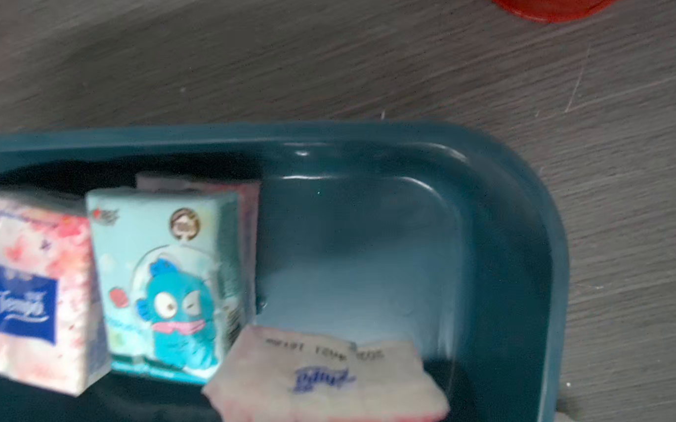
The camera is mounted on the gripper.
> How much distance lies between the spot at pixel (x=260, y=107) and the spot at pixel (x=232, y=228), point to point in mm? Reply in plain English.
Roughly 68 millimeters.
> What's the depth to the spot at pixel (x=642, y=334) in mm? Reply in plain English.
It's about 169 millimeters away.
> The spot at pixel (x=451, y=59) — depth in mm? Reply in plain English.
Roughly 161 millimeters.
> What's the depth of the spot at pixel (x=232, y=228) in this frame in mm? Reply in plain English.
135 millimeters.
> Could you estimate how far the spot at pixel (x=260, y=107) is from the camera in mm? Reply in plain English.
Maybe 173 millimeters.
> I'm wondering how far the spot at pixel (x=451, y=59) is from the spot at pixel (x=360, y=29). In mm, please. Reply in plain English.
They're about 45 millimeters apart.
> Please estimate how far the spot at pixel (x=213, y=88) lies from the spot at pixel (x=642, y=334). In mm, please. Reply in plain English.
Just about 252 millimeters.
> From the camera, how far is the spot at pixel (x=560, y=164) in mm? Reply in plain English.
It's 162 millimeters away.
